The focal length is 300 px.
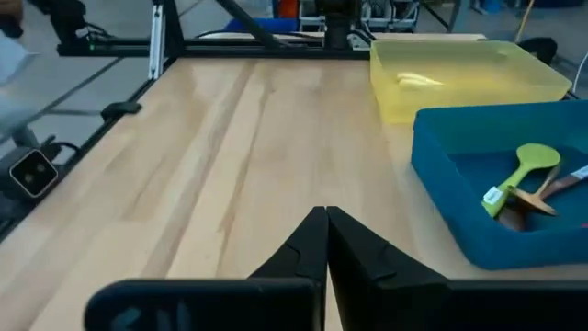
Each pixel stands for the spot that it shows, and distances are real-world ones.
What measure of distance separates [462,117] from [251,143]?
0.277m

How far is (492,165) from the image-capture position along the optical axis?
1.234ft

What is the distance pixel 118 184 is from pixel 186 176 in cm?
8.3

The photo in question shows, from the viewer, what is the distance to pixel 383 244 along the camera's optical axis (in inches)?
2.89

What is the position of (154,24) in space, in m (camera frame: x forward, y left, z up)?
(0.594, 0.285, 0.289)

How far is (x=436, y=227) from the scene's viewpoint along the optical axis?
1.013 ft

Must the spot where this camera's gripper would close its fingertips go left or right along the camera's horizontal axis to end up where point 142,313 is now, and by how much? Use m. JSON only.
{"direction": "left", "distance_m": 0.029}

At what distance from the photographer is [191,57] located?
66.6cm

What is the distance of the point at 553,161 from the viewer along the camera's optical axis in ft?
1.170

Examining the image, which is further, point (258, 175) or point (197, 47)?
point (197, 47)

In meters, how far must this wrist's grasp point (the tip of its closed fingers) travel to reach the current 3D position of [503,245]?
0.215

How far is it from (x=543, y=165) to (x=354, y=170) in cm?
22.6

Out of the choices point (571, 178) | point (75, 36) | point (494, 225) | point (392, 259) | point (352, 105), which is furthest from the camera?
point (75, 36)

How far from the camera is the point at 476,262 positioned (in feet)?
0.890

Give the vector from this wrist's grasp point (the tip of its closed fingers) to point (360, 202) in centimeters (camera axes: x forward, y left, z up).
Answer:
(22.8, -6.4, -2.2)

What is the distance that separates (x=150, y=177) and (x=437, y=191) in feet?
1.116

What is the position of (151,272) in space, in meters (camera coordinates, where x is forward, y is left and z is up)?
(0.273, 0.134, -0.098)

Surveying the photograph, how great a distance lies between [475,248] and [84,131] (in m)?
0.569

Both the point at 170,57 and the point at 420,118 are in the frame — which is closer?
the point at 420,118

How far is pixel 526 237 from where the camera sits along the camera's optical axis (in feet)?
0.766

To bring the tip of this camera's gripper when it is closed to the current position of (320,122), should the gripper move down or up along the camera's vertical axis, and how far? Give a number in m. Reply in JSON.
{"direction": "up", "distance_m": 0.087}

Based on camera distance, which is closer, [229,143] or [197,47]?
[229,143]

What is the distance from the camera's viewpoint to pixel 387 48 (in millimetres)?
554

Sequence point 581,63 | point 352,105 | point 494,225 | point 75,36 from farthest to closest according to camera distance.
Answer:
point 581,63
point 75,36
point 352,105
point 494,225

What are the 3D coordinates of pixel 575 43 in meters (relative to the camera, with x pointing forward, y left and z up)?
(2.668, -2.554, 1.123)

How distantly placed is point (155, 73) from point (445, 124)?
533mm

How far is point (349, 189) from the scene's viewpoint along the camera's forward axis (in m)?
0.353
